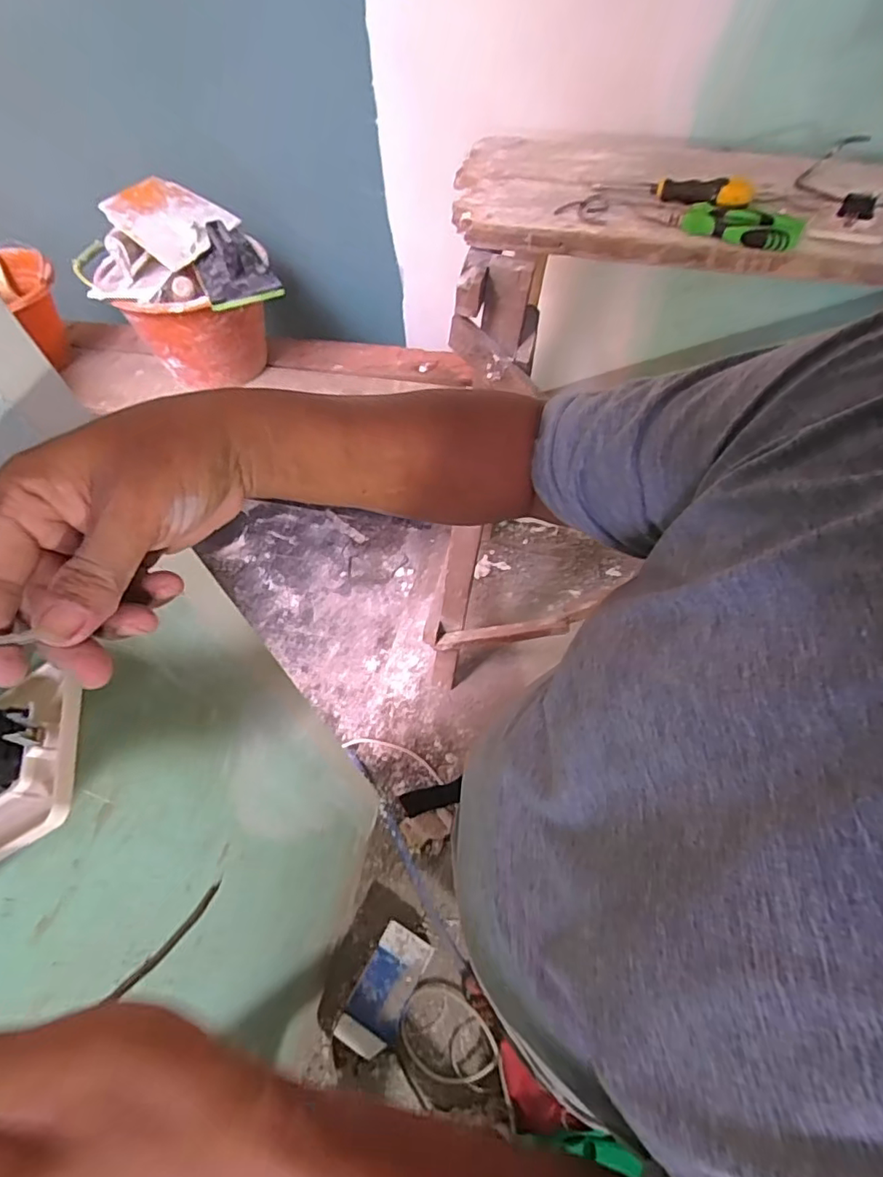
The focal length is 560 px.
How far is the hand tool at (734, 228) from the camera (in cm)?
63.4
